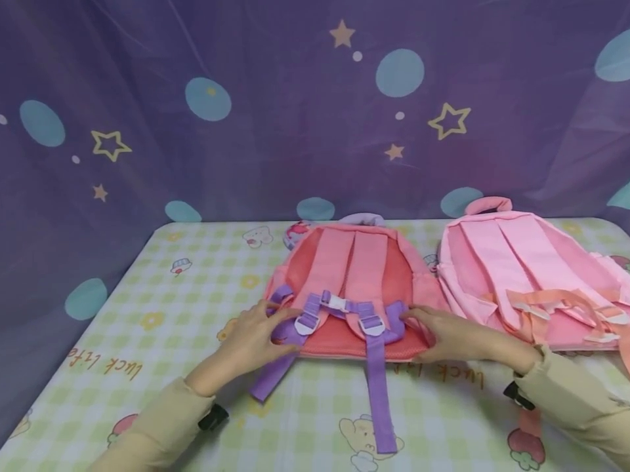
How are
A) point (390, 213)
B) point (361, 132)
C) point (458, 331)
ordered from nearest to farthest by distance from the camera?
1. point (458, 331)
2. point (361, 132)
3. point (390, 213)

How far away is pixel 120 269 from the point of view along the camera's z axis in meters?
0.639

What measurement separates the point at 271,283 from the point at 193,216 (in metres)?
0.316

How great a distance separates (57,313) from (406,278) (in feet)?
1.866

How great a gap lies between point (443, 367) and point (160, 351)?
439 millimetres

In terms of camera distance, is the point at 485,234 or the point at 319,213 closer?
the point at 485,234

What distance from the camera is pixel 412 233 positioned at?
2.177 ft

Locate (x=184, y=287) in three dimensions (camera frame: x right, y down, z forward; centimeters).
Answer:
(-24.9, 11.0, 60.2)

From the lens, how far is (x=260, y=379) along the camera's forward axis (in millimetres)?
443

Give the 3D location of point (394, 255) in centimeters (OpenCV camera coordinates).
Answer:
(14.6, 4.1, 57.4)

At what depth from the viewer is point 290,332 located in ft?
1.493

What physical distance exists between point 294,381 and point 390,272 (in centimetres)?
24.6

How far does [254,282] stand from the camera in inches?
23.74

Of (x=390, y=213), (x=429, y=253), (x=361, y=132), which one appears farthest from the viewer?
(x=390, y=213)

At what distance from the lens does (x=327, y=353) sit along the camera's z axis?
0.444 m

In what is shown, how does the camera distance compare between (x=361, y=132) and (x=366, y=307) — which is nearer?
(x=366, y=307)

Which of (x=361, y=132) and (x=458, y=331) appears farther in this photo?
(x=361, y=132)

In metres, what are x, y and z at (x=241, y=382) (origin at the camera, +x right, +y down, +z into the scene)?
(-0.104, 0.231, 0.445)

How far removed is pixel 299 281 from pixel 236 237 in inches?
9.32

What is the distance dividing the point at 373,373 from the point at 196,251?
44.9 cm

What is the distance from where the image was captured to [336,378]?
1.467 feet

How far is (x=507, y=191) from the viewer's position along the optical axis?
0.620 meters

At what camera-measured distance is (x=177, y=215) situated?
73.7cm
